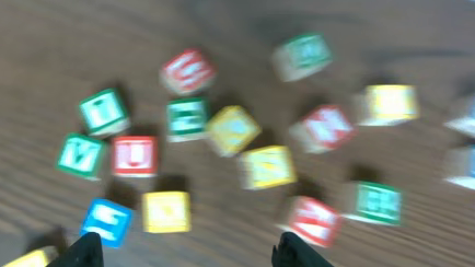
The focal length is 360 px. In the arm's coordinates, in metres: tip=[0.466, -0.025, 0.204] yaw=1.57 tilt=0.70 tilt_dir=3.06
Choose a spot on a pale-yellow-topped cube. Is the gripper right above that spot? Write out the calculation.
Pale-yellow-topped cube: pixel (165, 205)
Where the gripper would land: (168, 227)
Offset right in the picture ≈ -0.002 m
Offset up in the picture ≈ 0.017 m
Picture right, in the arm's axes = (cos(yaw), sin(yaw)) = (cos(1.57), sin(1.57)) = (0.001, 1.000)
Picture up, in the arm's axes = (-sin(yaw), cos(yaw)) = (-1.000, 0.001)
Move = offset right × picture right + offset up × picture up = -0.002 × (0.001, 1.000) + 0.017 × (-1.000, 0.001) = (-0.017, -0.002) m
Goal = tip + move = (0.466, -0.025) + (-0.017, -0.002) = (0.449, -0.027) m
Length of the move = √((-0.017)² + (-0.002)²) = 0.017 m
Lined up (within 0.02 m)? 0.017 < 0.02, so yes
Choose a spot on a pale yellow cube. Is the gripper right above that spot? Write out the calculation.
Pale yellow cube: pixel (267, 161)
Where the gripper would land: (168, 227)
Offset right in the picture ≈ 0.078 m
Offset up in the picture ≈ 0.052 m
Picture right, in the arm's axes = (cos(yaw), sin(yaw)) = (cos(1.57), sin(1.57)) = (0.001, 1.000)
Picture up, in the arm's axes = (-sin(yaw), cos(yaw)) = (-1.000, 0.001)
Move = offset right × picture right + offset up × picture up = 0.078 × (0.001, 1.000) + 0.052 × (-1.000, 0.001) = (-0.052, 0.078) m
Goal = tip + move = (0.466, -0.025) + (-0.052, 0.078) = (0.414, 0.053) m
Length of the move = √((-0.052)² + 0.078²) = 0.094 m
Lined up (within 0.02 m)? 0.094 ≥ 0.02, so no
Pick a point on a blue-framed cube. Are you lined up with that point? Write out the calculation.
Blue-framed cube: pixel (109, 216)
Where the gripper would land: (168, 227)
Offset right in the picture ≈ -0.045 m
Offset up in the picture ≈ 0.008 m
Picture right, in the arm's axes = (cos(yaw), sin(yaw)) = (cos(1.57), sin(1.57)) = (0.001, 1.000)
Picture up, in the arm's axes = (-sin(yaw), cos(yaw)) = (-1.000, 0.001)
Move = offset right × picture right + offset up × picture up = -0.045 × (0.001, 1.000) + 0.008 × (-1.000, 0.001) = (-0.008, -0.045) m
Goal = tip + move = (0.466, -0.025) + (-0.008, -0.045) = (0.458, -0.070) m
Length of the move = √((-0.008)² + (-0.045)²) = 0.046 m
Lined up (within 0.02 m)? 0.046 ≥ 0.02, so no
